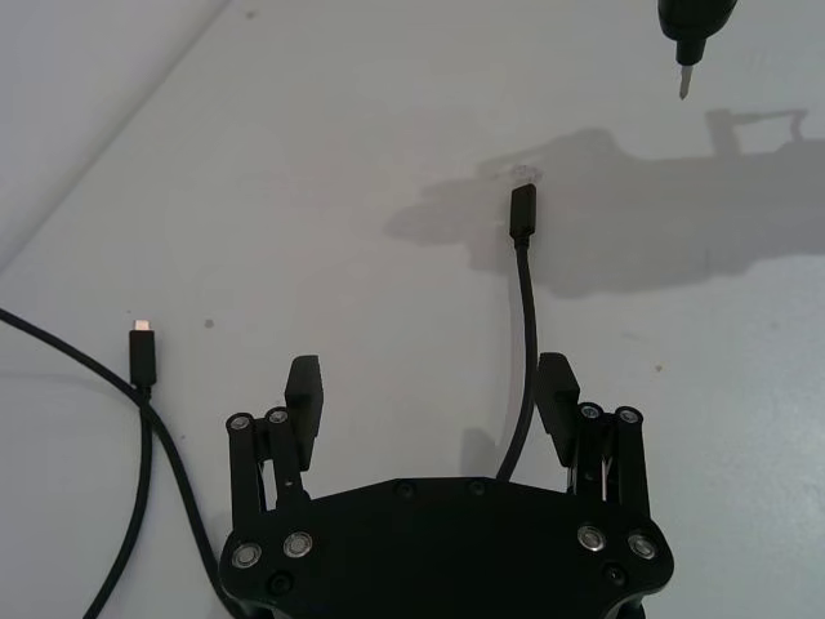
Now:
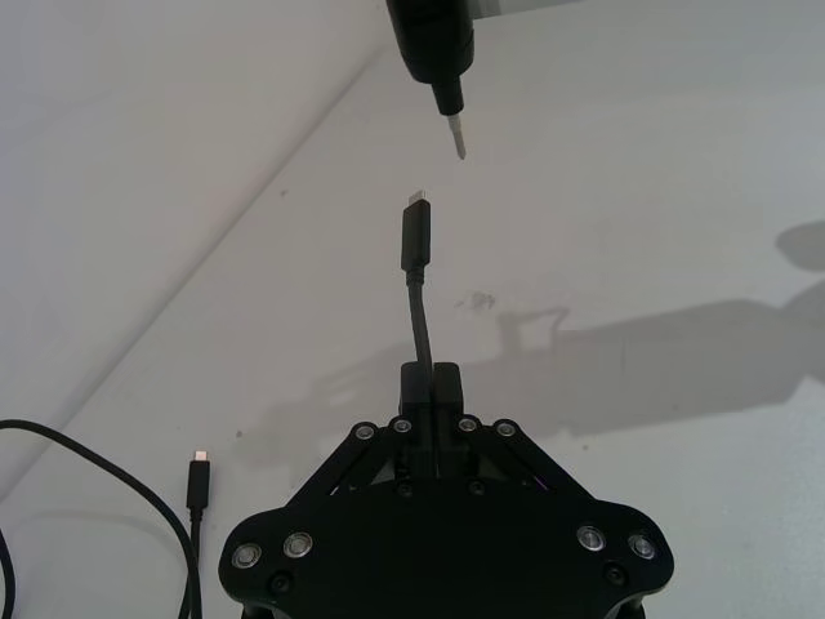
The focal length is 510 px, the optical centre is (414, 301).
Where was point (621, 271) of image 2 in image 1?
[685, 146]
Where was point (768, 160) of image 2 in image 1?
out of view
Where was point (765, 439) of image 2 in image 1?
out of view
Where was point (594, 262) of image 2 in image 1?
[652, 133]
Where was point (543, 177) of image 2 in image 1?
[588, 23]
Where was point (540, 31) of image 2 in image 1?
out of view
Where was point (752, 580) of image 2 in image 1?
out of view
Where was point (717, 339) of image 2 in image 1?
[798, 235]
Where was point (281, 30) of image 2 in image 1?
out of view
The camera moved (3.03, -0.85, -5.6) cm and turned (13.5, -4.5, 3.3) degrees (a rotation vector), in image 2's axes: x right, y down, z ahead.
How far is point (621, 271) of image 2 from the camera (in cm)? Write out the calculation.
In image 1: (685, 146)
Lens distortion: small
With the camera's turn undone = (685, 146) rotated by (-13.5, 4.5, -3.3) degrees = (718, 250)
Disparity in x = 718 - 621 = 97 px
Pixels from centre = 718 - 414 = 304 px
Depth = (focal length * move right - pixels from centre * move ahead) / disparity = (510 * 3.03 - 304 * (-5.6)) / 97 = (1545.3 - (-1702.4)) / 97 = 3247.7 / 97 = 33.5 cm
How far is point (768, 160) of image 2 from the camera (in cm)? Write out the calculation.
In image 1: out of view, so can't triangulate
Depth by eye ~ 36.7 cm
